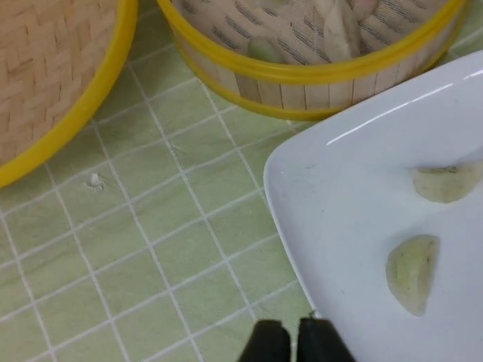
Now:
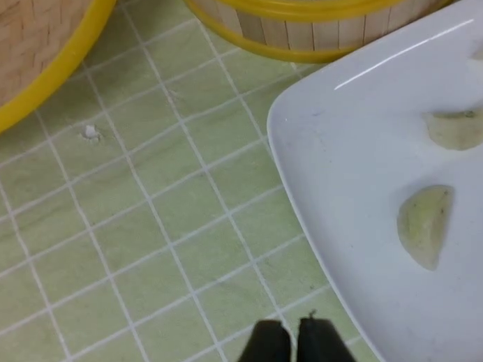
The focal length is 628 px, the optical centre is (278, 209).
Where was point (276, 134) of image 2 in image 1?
[272, 185]
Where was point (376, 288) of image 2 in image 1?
[366, 333]
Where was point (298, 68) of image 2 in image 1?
[292, 124]
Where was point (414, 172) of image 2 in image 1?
[401, 223]
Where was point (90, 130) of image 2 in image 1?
[94, 179]
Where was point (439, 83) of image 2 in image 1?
[424, 140]
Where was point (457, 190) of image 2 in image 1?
[442, 240]
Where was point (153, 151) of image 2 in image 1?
[155, 200]
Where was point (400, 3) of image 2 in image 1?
[387, 67]
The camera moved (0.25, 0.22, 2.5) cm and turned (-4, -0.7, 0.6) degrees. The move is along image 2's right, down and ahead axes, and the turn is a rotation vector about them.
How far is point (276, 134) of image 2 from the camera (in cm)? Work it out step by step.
Match in image 1: (272, 185)
Lens distortion: small
With the camera's turn undone = (272, 185) rotated by (4, 0.7, -0.6) degrees = (279, 141)
Shift in y = 141 − 134 = 7 px, too small to triangulate
Depth by eye ≈ 43.8 cm
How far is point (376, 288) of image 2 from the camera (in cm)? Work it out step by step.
Match in image 1: (366, 333)
Lens distortion: small
With the camera's turn undone = (366, 333) rotated by (4, 0.7, -0.6) degrees = (374, 287)
Shift in x = 374 − 376 = -2 px, too small to triangulate
Depth by eye ≈ 42.2 cm
